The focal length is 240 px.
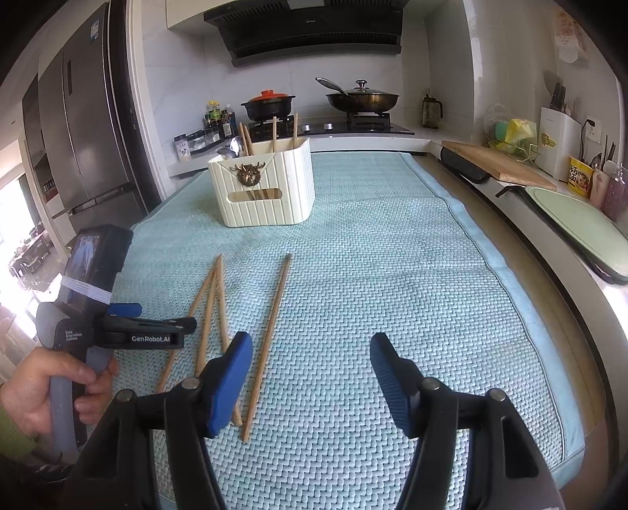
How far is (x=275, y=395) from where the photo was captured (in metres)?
0.183

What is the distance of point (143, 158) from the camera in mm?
726

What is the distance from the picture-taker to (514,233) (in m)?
0.326

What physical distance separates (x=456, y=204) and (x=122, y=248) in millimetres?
517

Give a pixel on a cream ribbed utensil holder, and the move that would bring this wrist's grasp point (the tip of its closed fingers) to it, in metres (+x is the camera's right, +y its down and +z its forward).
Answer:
[267, 196], offset (-0.071, -0.157, 0.241)

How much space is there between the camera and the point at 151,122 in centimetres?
66.1

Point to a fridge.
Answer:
[90, 149]

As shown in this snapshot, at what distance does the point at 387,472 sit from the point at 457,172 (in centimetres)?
67.2

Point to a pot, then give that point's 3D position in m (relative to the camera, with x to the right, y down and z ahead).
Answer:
[269,106], at (-0.179, -0.718, 0.860)

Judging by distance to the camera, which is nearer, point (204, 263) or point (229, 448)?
point (229, 448)

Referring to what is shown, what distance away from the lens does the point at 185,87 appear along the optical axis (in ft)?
2.679

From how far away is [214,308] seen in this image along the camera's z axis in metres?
0.264

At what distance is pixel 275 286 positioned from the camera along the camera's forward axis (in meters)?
0.291

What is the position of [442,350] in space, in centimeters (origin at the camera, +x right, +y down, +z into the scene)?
(12.5, 7.5, 19.5)

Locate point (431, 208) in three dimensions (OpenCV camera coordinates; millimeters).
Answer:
(225, -118, 400)

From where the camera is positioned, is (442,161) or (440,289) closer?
(440,289)

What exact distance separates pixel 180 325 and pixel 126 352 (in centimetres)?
10.2

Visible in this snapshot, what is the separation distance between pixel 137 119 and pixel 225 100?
66.1 cm

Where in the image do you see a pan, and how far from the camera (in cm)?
(363, 98), 76.1 cm

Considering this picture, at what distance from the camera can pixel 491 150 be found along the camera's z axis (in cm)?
53.1

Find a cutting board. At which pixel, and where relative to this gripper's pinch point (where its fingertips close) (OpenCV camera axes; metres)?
(498, 165), offset (0.434, -0.282, 0.260)

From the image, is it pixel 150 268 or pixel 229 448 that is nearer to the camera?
pixel 229 448
